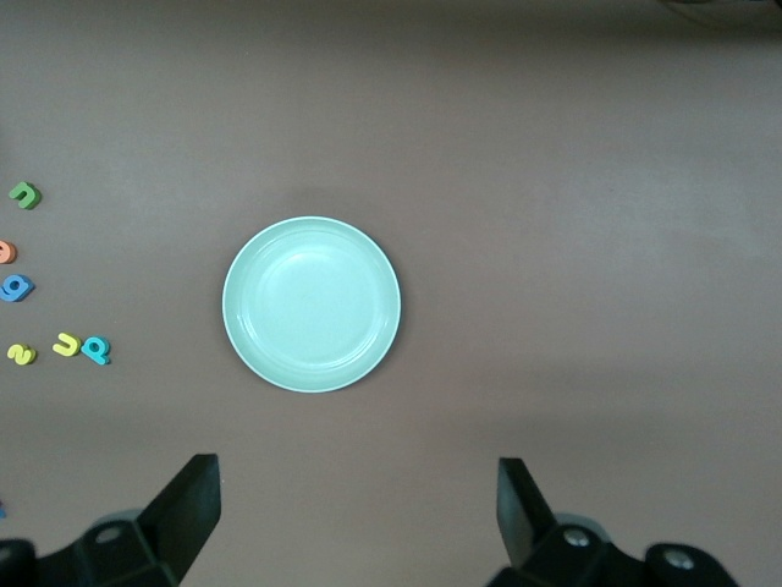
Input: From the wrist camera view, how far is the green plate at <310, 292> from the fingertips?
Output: The gap is 400 mm.
